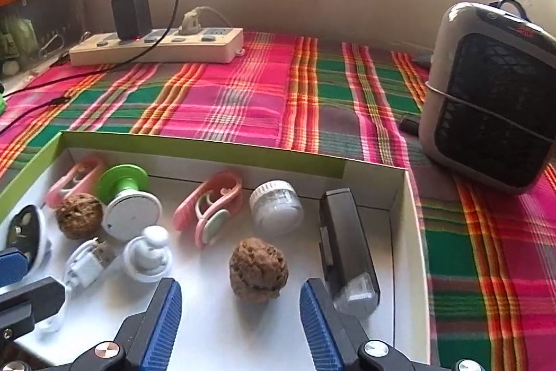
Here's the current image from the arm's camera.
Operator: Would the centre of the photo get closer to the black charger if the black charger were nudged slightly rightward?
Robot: Yes
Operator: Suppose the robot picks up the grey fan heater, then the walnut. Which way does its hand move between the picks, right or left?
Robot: Left
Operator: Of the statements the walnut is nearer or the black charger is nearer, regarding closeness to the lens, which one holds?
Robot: The walnut is nearer
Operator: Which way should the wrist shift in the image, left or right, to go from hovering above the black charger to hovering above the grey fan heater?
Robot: Right
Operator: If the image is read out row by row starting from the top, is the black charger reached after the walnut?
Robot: No
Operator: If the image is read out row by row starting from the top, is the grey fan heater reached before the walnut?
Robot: Yes
